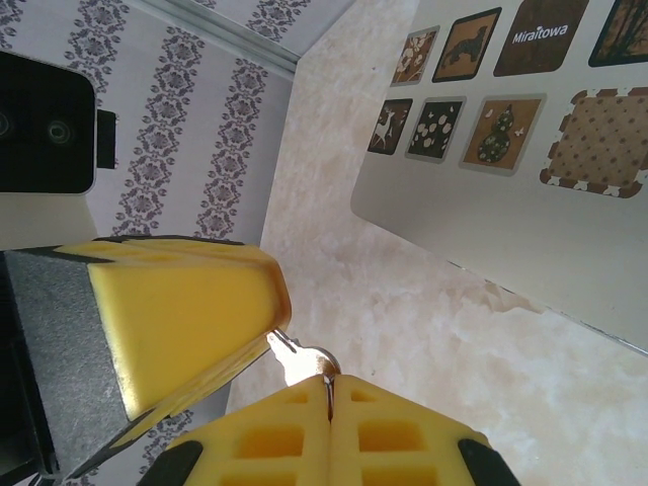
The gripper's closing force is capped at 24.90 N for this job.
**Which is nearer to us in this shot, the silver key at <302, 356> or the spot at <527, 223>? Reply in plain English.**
It's the silver key.

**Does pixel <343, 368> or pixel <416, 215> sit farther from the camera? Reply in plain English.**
Pixel <343, 368>, it's more distant.

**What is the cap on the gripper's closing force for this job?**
The closing force is capped at 24.90 N.

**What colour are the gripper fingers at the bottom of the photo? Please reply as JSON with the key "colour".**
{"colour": "yellow"}

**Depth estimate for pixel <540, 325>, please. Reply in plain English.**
Depth: 240 mm.

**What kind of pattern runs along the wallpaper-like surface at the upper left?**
It has stripes made of dark, ornate floral or damask-style motifs on a pale background.

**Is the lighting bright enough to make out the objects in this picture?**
Yes, the scene is lit well enough to see the objects clearly, with a bright glint on the shiny metal piece.

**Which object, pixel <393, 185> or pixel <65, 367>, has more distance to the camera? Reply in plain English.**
Pixel <393, 185> is more distant.

